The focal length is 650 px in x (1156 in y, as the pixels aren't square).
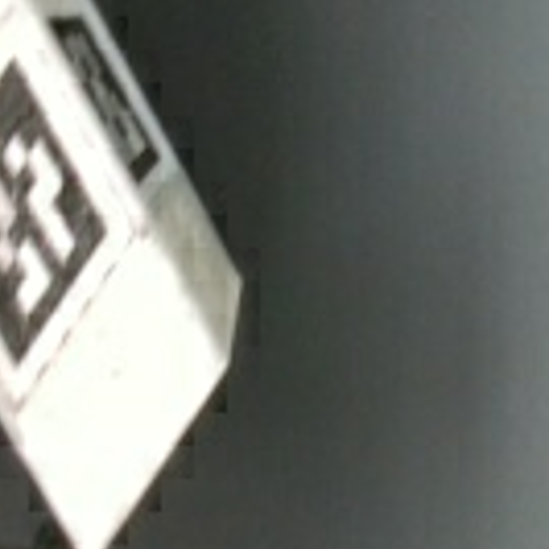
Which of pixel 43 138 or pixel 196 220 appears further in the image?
pixel 196 220

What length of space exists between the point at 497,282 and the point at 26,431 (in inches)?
3.53

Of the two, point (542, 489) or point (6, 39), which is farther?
point (542, 489)

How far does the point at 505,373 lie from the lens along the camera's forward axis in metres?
0.134

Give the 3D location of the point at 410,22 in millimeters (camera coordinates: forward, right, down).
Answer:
(125, 27, -28)

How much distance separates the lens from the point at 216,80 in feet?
0.419

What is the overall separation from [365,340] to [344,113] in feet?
0.088

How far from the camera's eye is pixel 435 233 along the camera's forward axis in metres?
0.131

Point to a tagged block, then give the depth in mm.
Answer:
(39,220), 102 mm

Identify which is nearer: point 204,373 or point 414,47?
point 204,373

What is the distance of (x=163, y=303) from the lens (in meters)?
0.103

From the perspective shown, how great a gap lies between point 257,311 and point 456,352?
4.1cm

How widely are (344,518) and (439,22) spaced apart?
0.061 meters

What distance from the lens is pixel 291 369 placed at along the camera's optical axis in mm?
135

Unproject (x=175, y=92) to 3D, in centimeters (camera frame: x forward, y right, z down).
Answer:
(12.8, -1.9, -2.0)

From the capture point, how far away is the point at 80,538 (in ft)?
0.353

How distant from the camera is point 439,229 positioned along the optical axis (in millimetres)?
131

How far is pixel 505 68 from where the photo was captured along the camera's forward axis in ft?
0.414
